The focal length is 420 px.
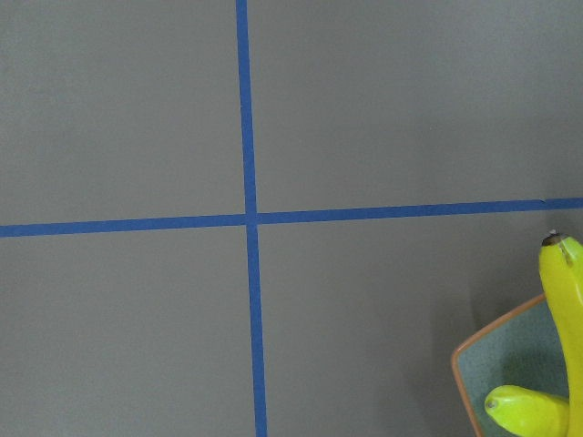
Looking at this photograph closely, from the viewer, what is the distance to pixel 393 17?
0.397 metres

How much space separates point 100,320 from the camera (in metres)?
0.371

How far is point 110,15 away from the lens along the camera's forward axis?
387mm

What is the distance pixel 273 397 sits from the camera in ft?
1.222

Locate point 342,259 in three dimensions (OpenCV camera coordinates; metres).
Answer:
(0.046, 0.035, 0.382)

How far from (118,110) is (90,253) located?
13.1 centimetres

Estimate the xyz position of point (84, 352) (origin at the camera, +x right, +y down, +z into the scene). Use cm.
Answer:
(-18.1, 11.6, 36.9)

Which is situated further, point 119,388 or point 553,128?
point 553,128

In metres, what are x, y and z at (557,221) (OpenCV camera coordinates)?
(0.246, 0.001, 0.390)

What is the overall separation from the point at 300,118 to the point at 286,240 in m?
0.113

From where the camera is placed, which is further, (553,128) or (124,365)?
(553,128)

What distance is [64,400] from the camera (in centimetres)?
36.6

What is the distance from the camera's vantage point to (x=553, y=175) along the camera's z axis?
393 mm

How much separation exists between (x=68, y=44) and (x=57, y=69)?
2.6cm

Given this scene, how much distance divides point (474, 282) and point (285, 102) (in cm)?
23.8

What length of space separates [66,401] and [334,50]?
39.5 cm

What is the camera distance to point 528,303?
0.324 m

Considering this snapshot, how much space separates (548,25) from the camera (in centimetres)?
40.2

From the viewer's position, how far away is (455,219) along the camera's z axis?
38.7 centimetres

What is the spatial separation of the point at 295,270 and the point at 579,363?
22.4 centimetres
